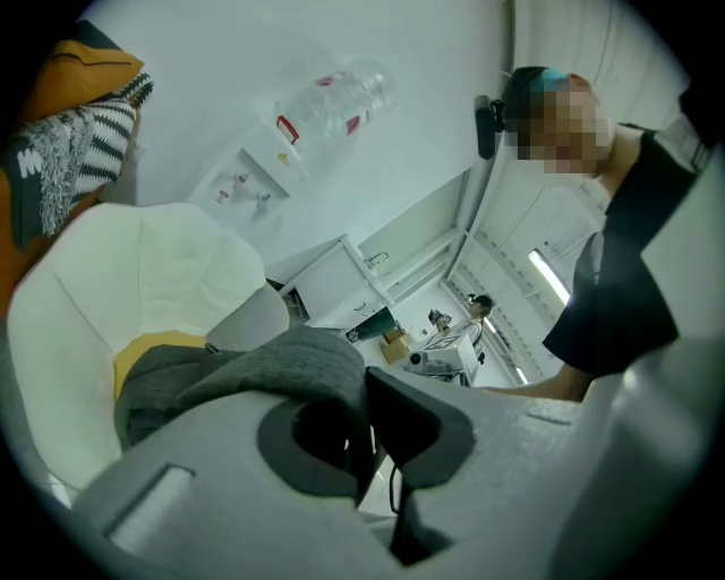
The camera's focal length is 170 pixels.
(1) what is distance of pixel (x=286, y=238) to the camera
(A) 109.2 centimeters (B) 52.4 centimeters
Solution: A
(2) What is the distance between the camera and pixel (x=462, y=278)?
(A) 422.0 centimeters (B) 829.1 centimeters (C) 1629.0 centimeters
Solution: A
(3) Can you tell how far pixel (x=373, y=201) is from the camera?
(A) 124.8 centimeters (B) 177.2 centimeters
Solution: A
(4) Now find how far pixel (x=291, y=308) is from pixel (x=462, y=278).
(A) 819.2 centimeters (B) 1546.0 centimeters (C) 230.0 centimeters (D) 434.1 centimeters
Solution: D
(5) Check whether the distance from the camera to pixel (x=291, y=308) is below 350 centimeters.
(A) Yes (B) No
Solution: A
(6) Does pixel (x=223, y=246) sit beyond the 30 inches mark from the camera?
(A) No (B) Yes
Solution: A
